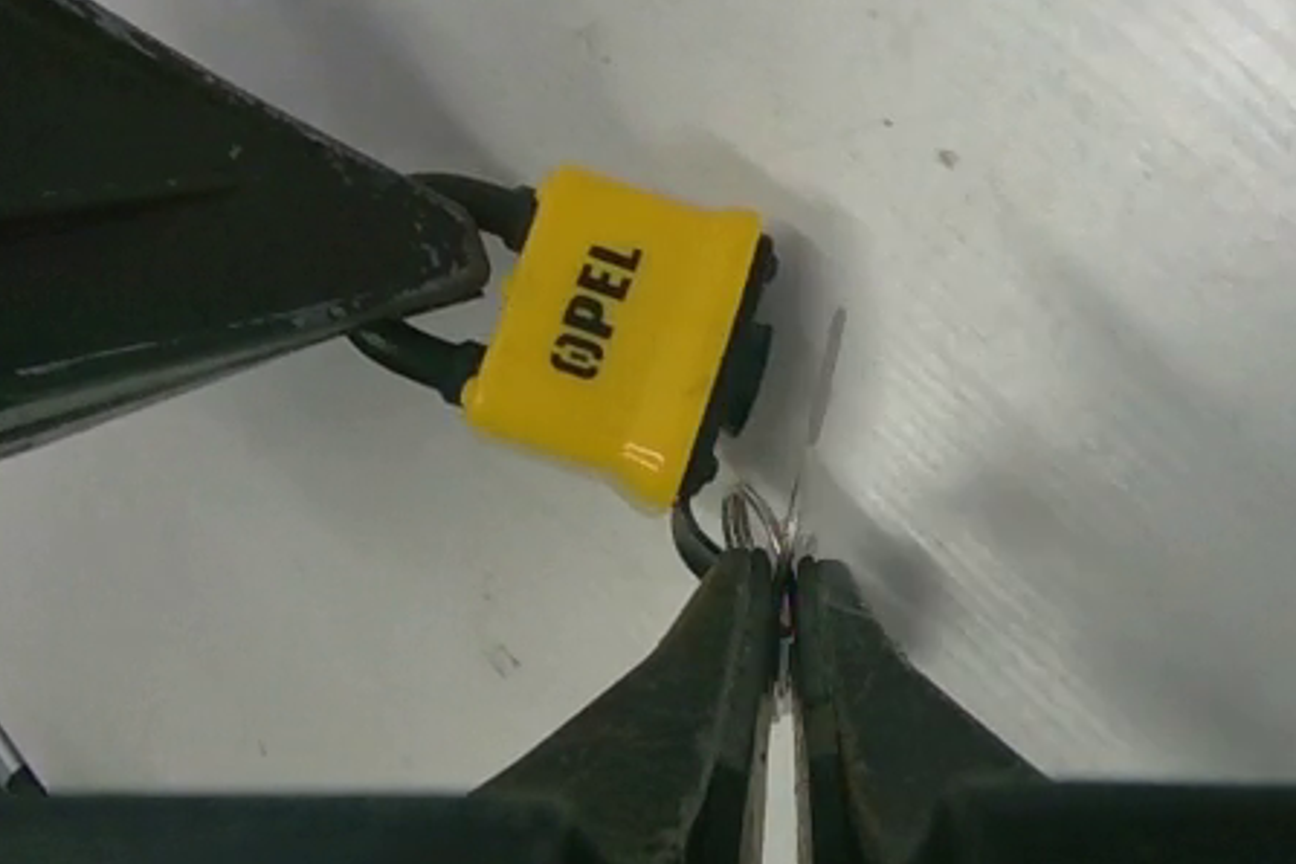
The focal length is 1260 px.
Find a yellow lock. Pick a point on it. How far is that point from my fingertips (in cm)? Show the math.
Where the fingertips would meet: pixel (779, 579), depth ≈ 14.9 cm
Yellow lock: pixel (639, 265), depth ≈ 19.1 cm
Forward = object depth - fingertip depth = 19.1 - 14.9 = 4.2 cm
Right of the fingertips ≈ -2.2 cm
Down from the fingertips ≈ -4.2 cm
Total distance = √(forward² + right² + down²) = √(4.2² + (-2.2)² + (-4.2)²) = 6.3 cm
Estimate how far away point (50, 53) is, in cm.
16.2
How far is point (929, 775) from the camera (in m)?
0.082
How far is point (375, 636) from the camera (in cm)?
26.5
